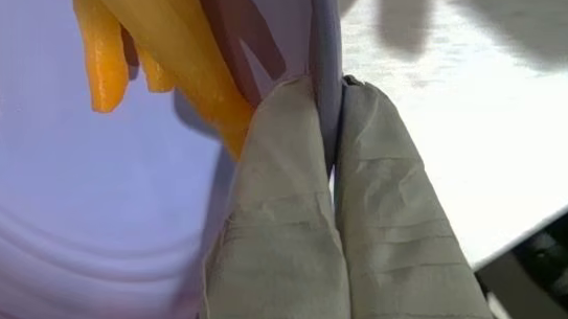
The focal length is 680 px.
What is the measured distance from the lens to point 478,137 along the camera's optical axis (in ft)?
0.80

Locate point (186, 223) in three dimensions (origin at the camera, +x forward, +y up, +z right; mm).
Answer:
(174, -16, -25)

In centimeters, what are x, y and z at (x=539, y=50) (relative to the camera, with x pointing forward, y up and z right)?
(21.8, 3.5, 8.2)

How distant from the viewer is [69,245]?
19.5 centimetres

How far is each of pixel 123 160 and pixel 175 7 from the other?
2.23 inches

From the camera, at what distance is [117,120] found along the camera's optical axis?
0.575 feet

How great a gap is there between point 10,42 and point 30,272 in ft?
0.22

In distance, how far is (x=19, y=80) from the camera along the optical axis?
18.7cm

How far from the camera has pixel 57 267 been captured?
0.639 feet

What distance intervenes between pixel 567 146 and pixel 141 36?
0.16 m

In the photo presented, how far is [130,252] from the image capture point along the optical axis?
0.608 ft

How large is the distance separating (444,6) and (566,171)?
7.2 cm

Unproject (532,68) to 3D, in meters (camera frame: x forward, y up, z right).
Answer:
(0.221, 0.030, 0.081)

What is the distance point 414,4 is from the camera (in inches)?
8.92

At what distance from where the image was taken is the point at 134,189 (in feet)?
0.59

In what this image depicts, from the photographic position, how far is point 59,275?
19.4 centimetres
